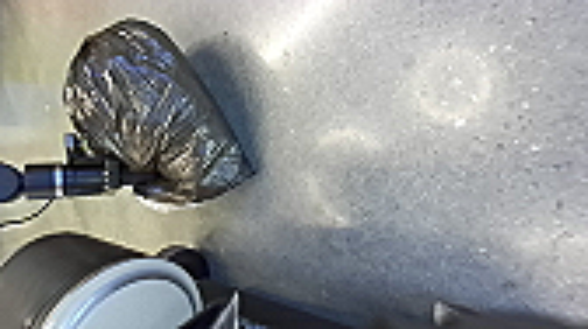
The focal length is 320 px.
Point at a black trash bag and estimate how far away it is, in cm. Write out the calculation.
Location: (148, 120)
Edges: (95, 37), (199, 199)
Apparent span = √((199 - 95)² + (199 - 37)²) = 193 px
Physical span ≈ 29.1 cm
Distance = focal length · physical span / apparent span = 320 · 29.1 / 193 = 48.2 cm
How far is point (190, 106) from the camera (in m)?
0.49
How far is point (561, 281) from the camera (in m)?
0.33
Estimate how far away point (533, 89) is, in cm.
31.8
